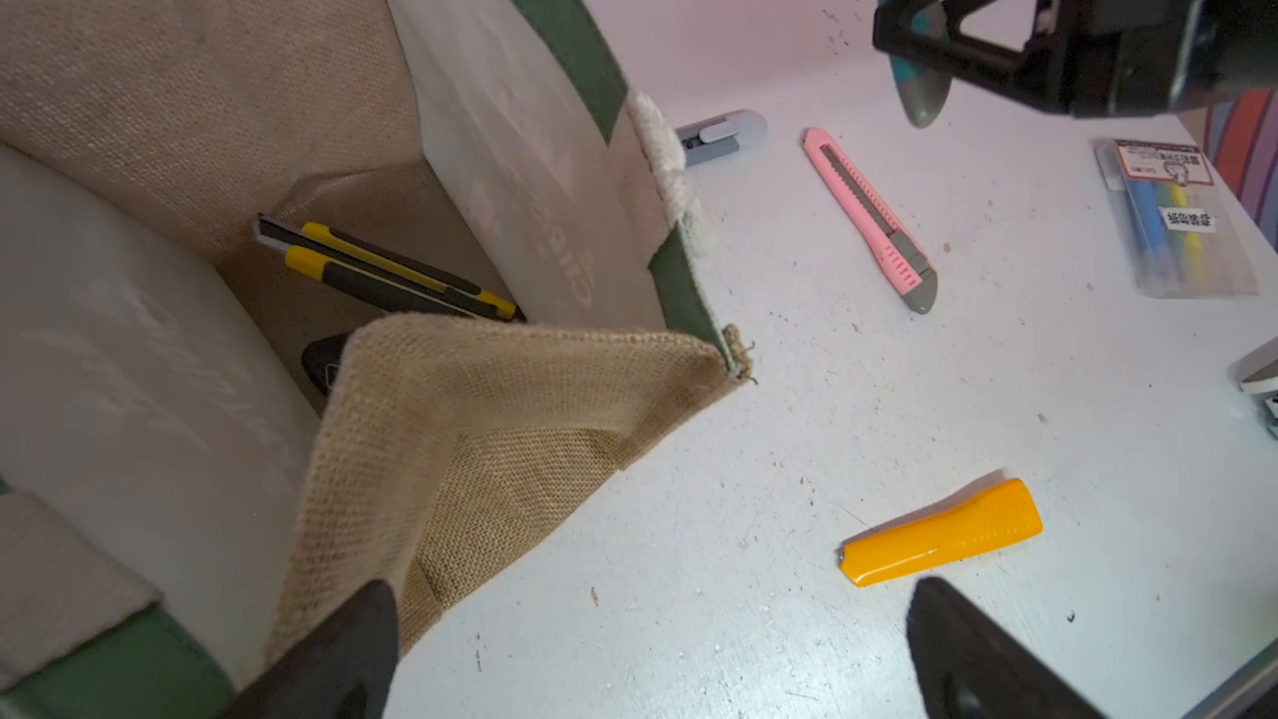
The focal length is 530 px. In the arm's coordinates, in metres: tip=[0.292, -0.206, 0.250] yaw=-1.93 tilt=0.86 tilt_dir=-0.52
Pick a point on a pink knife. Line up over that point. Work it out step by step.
Pink knife: pixel (908, 270)
Where the gripper would land: (581, 560)
Gap right in the picture ≈ 0.231 m
Gap up in the picture ≈ 0.182 m
Picture right, in the arm's axes = (cos(yaw), sin(yaw)) = (cos(-1.93), sin(-1.93)) = (-0.352, -0.936)
Picture up, in the arm's axes = (-sin(yaw), cos(yaw)) = (0.936, -0.352)
Move = gap right × picture right + gap up × picture up = 0.231 × (-0.352, -0.936) + 0.182 × (0.936, -0.352) = (0.089, -0.280) m
New position = tip + move = (0.292, -0.206) + (0.089, -0.280) = (0.381, -0.486) m
Length of the move = √(0.089² + (-0.280)²) = 0.294 m
Lined up already (within 0.02 m)? 0.294 ≥ 0.02, so no
